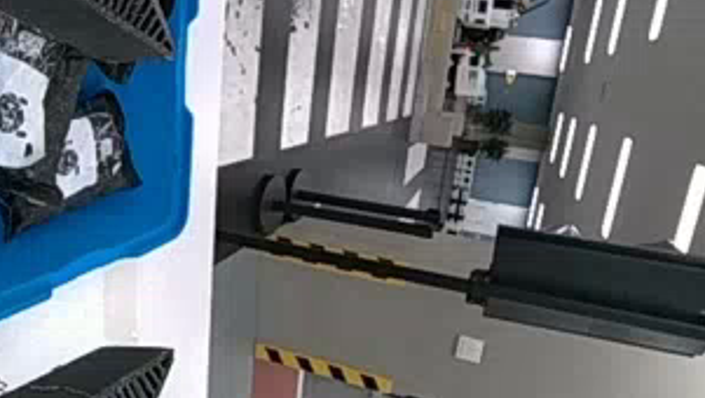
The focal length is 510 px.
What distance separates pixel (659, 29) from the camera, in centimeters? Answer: The camera is 566.2 cm from pixel (659, 29).
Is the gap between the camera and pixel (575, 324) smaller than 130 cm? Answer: No.
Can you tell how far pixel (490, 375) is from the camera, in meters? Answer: 2.522 m from the camera.
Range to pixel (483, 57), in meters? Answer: Its depth is about 9.350 m.
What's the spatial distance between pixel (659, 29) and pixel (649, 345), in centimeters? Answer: Around 526.3 cm.
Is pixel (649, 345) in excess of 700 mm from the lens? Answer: Yes.
